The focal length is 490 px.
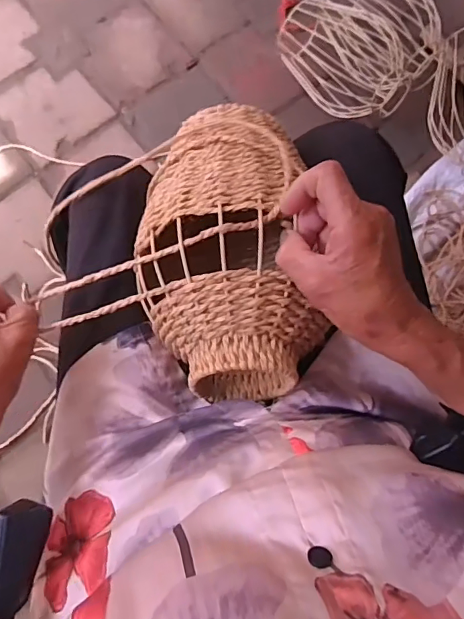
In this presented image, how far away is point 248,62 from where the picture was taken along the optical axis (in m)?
1.058

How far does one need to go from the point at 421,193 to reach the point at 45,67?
81.8 cm

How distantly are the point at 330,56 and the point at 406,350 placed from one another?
0.862 metres

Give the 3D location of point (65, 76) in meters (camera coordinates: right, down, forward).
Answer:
(-0.351, -0.489, 1.026)

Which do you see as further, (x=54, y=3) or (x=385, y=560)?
(x=54, y=3)

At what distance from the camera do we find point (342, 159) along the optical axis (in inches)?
18.16

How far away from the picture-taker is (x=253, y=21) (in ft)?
3.564

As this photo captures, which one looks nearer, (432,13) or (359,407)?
(359,407)

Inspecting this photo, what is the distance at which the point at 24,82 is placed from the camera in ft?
3.366

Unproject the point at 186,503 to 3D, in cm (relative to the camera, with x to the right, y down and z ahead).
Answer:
(-2.8, 12.0, 30.2)

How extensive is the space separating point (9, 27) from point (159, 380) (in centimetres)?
101.0

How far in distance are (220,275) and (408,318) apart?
0.426 feet

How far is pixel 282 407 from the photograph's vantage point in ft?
1.216

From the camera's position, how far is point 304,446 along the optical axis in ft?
1.050

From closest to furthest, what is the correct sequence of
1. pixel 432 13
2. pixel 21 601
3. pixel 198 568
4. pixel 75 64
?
pixel 198 568
pixel 21 601
pixel 432 13
pixel 75 64

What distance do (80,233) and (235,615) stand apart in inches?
13.97

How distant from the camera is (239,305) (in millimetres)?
346

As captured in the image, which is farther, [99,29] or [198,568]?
[99,29]

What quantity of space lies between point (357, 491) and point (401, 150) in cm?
94.8

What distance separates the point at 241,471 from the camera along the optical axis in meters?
0.310

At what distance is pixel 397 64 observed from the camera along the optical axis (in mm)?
937

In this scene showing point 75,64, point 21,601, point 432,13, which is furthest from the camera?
point 75,64

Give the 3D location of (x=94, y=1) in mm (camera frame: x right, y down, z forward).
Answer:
(-300, -671, 1063)
